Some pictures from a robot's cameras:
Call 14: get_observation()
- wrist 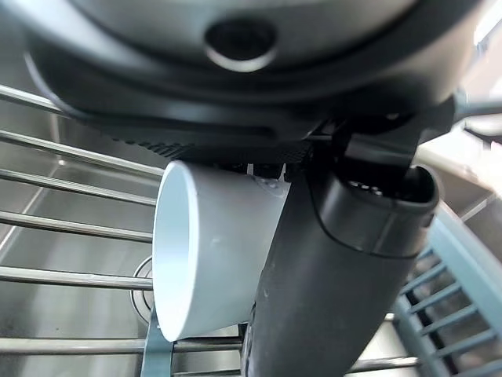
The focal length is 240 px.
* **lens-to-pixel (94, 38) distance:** 4.0 cm
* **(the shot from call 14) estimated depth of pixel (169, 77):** 4.5 cm
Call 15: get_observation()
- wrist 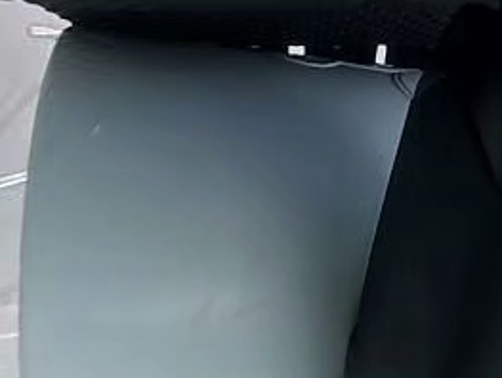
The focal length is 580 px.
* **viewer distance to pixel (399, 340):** 7.9 cm
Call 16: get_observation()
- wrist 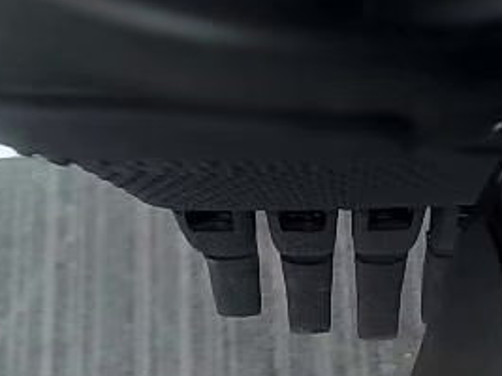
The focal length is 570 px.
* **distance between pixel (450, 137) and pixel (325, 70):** 1.6 cm
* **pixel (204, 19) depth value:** 5.5 cm
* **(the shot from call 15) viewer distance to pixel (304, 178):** 9.7 cm
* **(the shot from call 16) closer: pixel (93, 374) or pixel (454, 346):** pixel (454, 346)
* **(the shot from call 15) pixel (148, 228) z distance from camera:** 9.4 cm
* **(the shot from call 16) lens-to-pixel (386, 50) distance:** 5.5 cm
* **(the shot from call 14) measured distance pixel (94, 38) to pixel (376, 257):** 7.2 cm
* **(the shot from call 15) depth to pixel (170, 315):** 9.4 cm
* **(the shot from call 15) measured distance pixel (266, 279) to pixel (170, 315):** 1.6 cm
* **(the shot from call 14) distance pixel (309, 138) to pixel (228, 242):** 4.9 cm
